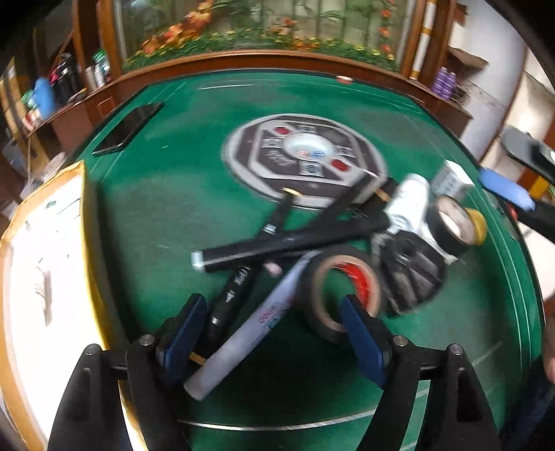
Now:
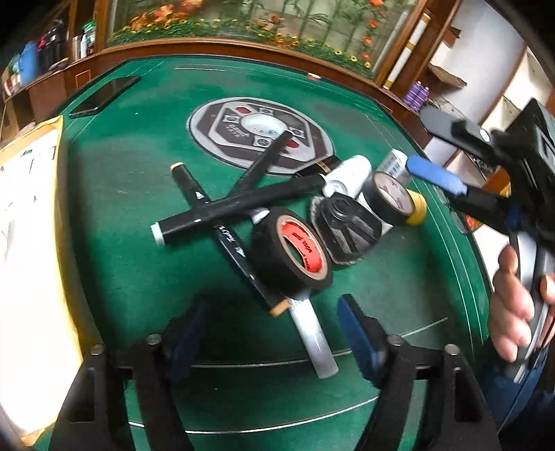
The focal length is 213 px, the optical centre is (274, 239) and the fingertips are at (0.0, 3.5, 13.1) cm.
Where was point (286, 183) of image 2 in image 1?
[348, 223]
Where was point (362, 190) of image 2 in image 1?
[426, 222]
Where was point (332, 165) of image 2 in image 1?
[389, 189]
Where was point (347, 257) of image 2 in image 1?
[414, 308]
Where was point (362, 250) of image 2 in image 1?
[427, 294]
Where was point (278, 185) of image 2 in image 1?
[338, 225]
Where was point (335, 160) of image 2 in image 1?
[391, 182]
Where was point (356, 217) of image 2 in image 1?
[419, 254]
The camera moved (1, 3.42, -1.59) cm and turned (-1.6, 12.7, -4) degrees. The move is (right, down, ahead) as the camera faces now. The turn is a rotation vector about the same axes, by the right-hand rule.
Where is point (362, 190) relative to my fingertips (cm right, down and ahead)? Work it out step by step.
In image 1: (426, 222)
Lens distortion: too large to triangulate
Depth by eye ≈ 18.7 cm
Right of the camera ≈ 8.5 cm
Down from the camera ≈ -4.7 cm
Offset = (right, down, depth) - fingertips = (8.5, -4.7, 18.7) - (0.0, 3.5, 13.1) = (8.5, -8.2, 5.6) cm
If I closed now, would that point be between the fingertips? no
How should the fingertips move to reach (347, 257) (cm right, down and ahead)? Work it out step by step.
In image 1: (414, 308)
Lens distortion: too large to triangulate
Depth by eye ≈ 15.2 cm
Right of the camera ≈ 5.5 cm
Down from the camera ≈ 1.3 cm
Offset = (right, down, depth) - fingertips = (5.5, 1.3, 15.2) - (0.0, 3.5, 13.1) = (5.5, -2.2, 2.1) cm
If I closed now, would that point be between the fingertips? no
